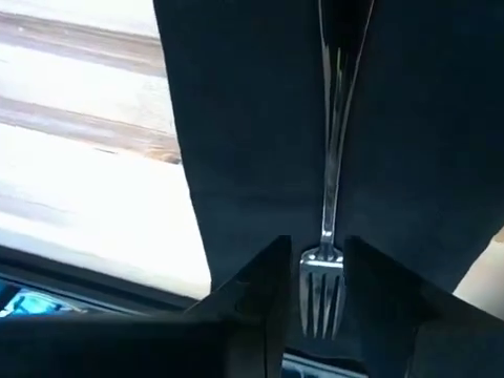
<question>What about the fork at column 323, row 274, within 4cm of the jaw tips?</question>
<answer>Nope</answer>
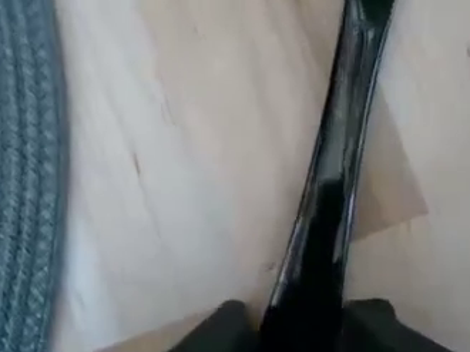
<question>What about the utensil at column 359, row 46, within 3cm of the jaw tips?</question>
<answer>Nope</answer>
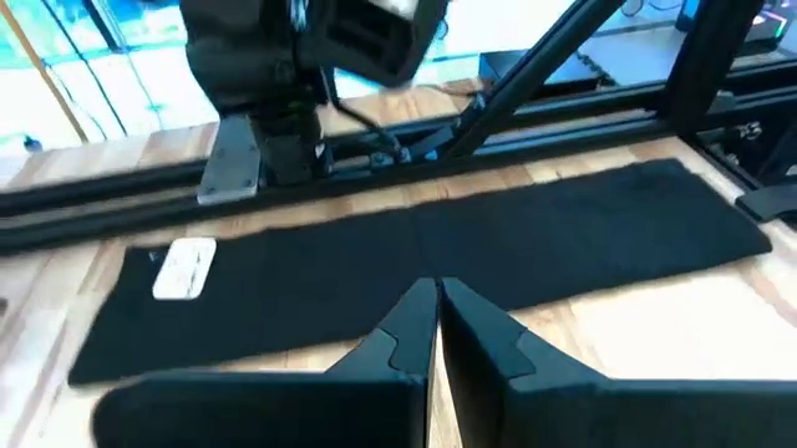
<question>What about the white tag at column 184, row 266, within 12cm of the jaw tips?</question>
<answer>Nope</answer>
